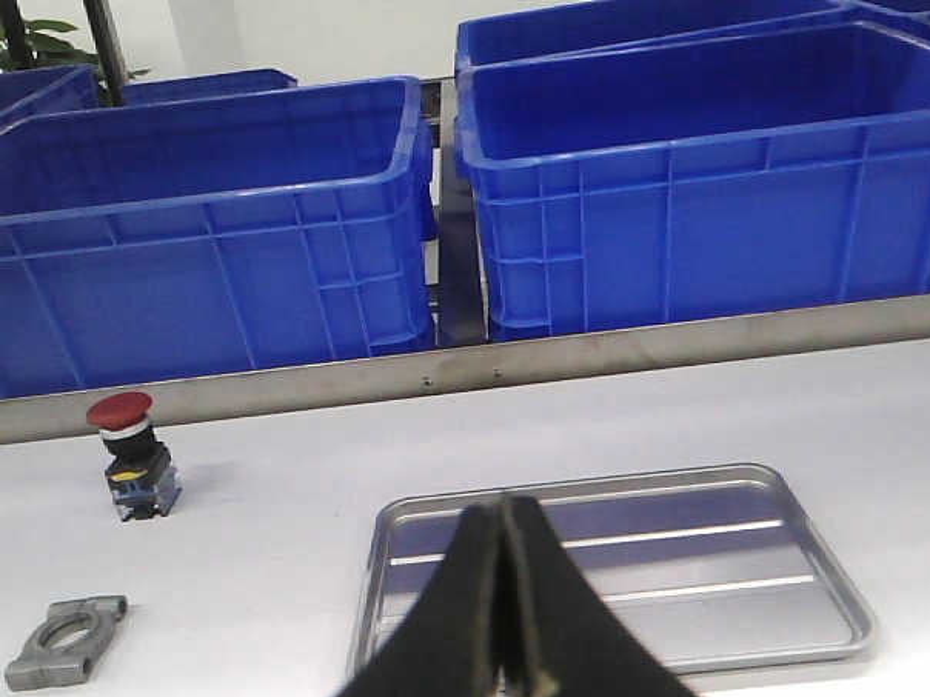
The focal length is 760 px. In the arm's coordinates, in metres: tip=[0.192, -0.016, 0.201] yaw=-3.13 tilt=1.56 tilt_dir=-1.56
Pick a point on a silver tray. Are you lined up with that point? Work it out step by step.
Silver tray: at (616, 560)
Where the gripper would land if lowered straight down: below the picture
Gap right in the picture ≈ 0.045 m
Gap up in the picture ≈ 0.238 m
Picture right, in the arm's axes = (cos(yaw), sin(yaw)) = (cos(-3.13), sin(-3.13)) = (-1.000, -0.012)
Picture up, in the arm's axes = (-sin(yaw), cos(yaw)) = (0.012, -1.000)
Move = gap right · picture right + gap up · picture up = 0.045 · (-1.000, -0.012) + 0.238 · (0.012, -1.000) = (-0.042, -0.239) m
Target = tip + move = (0.192, -0.016) + (-0.042, -0.239) = (0.150, -0.255) m
Distance to move = √((-0.042)² + (-0.239)²) = 0.243 m
Lined up (within 0.02 m)? 0.243 ≥ 0.02, so no
